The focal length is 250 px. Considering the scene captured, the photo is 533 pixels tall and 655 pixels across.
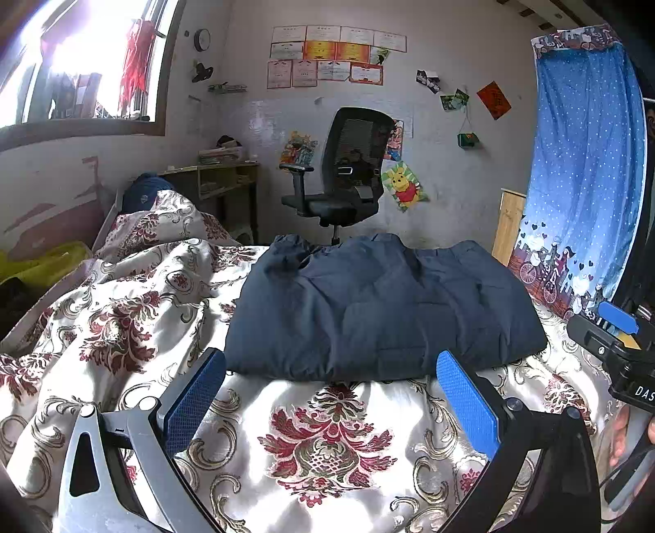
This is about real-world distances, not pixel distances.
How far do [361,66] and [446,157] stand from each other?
3.486ft

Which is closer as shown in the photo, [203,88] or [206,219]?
[206,219]

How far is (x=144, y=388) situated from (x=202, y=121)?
1841mm

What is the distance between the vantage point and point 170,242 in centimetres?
62.2

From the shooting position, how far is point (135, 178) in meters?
0.843

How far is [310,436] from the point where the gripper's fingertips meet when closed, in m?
0.192

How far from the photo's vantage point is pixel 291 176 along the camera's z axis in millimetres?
1902

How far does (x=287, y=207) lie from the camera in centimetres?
201.0

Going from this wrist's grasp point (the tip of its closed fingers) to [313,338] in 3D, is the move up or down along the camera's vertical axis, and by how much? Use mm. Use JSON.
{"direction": "down", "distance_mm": 42}

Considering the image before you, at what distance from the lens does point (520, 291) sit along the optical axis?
0.357 meters

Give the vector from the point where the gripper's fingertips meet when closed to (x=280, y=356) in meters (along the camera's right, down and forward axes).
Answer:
(-0.056, 0.061, 0.146)

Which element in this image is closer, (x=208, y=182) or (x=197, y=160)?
(x=208, y=182)

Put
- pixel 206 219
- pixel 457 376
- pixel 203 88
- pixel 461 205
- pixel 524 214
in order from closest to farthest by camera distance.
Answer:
pixel 457 376, pixel 206 219, pixel 524 214, pixel 203 88, pixel 461 205

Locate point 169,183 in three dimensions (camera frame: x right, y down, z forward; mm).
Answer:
(-623, -355, 787)

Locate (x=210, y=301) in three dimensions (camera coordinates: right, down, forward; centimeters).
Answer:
(-23.9, 5.5, 46.2)

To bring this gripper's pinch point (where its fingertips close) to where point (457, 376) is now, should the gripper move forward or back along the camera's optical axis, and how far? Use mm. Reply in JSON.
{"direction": "back", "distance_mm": 42}

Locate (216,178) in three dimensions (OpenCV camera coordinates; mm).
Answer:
(-571, -483, 1118)

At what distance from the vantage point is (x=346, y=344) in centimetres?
28.9

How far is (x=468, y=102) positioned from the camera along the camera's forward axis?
5.182 feet

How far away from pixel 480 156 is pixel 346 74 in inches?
54.11

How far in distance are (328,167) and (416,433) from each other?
3.579 feet

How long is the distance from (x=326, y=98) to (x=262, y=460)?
2132 mm

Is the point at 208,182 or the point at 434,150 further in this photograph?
the point at 434,150

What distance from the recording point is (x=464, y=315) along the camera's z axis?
32.1cm

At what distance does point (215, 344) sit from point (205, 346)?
0.62 inches

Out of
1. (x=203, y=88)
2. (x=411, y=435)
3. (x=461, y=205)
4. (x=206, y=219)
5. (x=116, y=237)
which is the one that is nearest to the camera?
(x=411, y=435)

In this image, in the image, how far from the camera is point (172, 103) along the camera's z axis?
3.263 ft
